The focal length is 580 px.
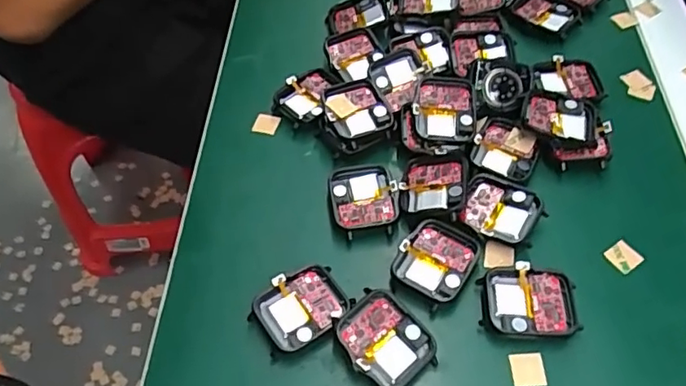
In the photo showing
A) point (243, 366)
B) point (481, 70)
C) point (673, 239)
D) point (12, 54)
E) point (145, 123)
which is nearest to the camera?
point (243, 366)

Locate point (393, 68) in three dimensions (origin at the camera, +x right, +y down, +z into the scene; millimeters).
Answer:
(33, -81, 376)

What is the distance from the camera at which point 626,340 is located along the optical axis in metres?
0.282

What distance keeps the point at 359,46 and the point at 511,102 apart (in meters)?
0.111

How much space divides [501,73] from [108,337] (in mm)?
925

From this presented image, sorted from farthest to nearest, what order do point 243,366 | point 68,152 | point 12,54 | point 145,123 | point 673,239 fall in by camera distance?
point 68,152 → point 145,123 → point 12,54 → point 673,239 → point 243,366

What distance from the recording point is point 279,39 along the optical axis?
41.6 centimetres

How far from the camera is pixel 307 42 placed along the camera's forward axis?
407 mm

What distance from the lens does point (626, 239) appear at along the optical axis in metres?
0.315

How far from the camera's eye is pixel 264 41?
421mm

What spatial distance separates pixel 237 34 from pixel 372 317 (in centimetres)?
24.9

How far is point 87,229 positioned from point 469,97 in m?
0.837

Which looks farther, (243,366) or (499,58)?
(499,58)

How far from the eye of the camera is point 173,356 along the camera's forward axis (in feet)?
0.947

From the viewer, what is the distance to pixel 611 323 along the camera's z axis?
0.943ft

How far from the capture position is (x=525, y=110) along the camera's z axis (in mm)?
350

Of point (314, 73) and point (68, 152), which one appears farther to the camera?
point (68, 152)

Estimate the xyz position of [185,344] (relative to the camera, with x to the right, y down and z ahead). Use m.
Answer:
(-0.080, 0.076, 0.291)

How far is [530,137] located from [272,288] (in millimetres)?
178

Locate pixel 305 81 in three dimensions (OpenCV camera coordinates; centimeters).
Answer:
(-2.5, -7.4, 38.3)

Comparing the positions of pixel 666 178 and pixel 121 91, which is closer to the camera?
pixel 666 178

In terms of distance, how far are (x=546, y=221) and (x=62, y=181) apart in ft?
2.769

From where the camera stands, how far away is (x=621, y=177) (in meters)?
0.341
